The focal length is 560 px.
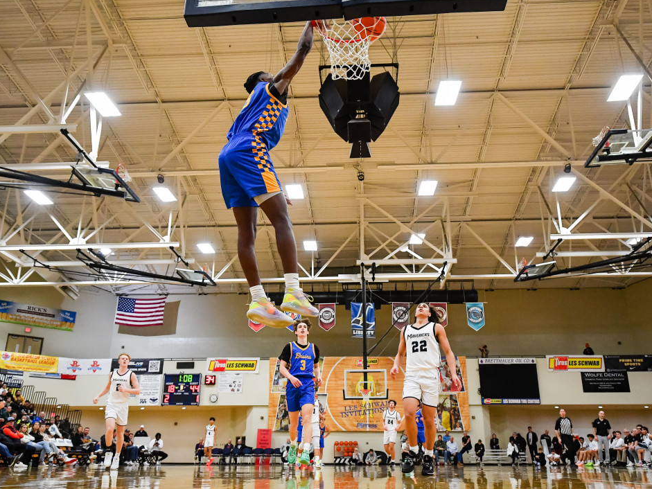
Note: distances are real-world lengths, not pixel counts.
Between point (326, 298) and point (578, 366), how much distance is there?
1102 centimetres

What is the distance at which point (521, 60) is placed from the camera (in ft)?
44.9

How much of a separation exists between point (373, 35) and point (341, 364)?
1934 cm

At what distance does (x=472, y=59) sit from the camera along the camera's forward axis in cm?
1367

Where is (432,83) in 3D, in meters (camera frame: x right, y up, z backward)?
(2.74, 4.15, -14.28)

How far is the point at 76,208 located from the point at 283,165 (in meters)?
8.97

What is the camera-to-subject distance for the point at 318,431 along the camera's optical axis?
9121 millimetres

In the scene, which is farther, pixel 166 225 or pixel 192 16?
pixel 166 225

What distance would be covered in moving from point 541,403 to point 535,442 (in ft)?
7.53

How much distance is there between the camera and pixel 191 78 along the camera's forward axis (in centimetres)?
1422

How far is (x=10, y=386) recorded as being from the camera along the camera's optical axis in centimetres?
2151

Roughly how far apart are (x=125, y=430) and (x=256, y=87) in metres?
22.9

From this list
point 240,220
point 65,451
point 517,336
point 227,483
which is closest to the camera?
point 240,220

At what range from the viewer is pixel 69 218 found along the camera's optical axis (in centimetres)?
2185

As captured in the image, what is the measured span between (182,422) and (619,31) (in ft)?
75.8

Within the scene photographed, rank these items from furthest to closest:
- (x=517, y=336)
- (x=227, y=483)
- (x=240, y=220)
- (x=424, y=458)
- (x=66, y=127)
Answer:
(x=517, y=336) > (x=66, y=127) > (x=424, y=458) > (x=227, y=483) > (x=240, y=220)

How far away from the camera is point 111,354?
2834cm

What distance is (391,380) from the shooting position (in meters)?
23.1

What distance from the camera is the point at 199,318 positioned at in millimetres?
28825

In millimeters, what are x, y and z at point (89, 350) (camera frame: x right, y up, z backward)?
(-11532, -5172, -27058)

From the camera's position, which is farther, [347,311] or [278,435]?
[347,311]

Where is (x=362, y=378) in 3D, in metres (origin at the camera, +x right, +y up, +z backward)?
(1.52, -5.65, -23.46)

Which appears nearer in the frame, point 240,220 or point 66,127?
point 240,220
